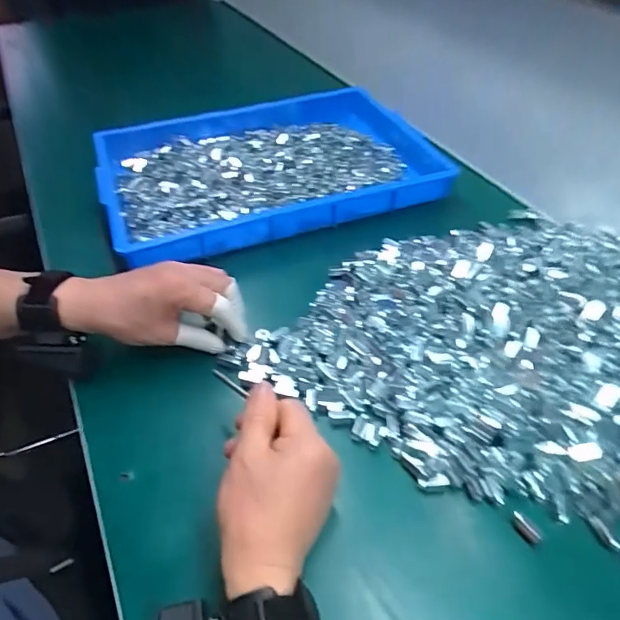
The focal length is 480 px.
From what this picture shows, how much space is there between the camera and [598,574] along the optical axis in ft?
1.06

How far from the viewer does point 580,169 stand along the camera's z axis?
1.34 metres

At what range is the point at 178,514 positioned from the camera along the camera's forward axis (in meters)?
0.36

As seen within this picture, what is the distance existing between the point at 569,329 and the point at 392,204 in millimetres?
281

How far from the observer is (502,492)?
1.187 feet

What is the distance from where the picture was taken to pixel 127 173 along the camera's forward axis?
2.107ft

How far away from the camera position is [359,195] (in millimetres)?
566

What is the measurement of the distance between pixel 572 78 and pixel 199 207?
1020 mm

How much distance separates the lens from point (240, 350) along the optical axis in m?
0.45

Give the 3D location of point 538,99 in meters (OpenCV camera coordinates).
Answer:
(0.563, -0.519, 1.193)

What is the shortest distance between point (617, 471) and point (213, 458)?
315 mm

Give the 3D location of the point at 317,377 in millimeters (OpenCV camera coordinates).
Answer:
(7, 60, 422)

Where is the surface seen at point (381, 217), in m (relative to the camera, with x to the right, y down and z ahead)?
(0.091, -0.116, 0.606)

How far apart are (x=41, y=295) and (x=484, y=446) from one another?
381 millimetres

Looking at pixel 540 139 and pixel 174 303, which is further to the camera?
pixel 540 139

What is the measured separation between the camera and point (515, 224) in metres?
0.61

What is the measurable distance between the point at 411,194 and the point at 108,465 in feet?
1.48

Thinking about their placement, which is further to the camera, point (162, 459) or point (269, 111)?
point (269, 111)

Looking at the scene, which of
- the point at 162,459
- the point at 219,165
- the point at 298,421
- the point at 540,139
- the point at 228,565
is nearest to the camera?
the point at 228,565

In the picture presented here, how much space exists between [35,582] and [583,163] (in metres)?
1.50

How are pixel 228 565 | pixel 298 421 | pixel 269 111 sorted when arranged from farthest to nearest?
pixel 269 111
pixel 298 421
pixel 228 565

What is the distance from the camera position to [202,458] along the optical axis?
39.8 centimetres

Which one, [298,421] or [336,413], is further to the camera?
[336,413]
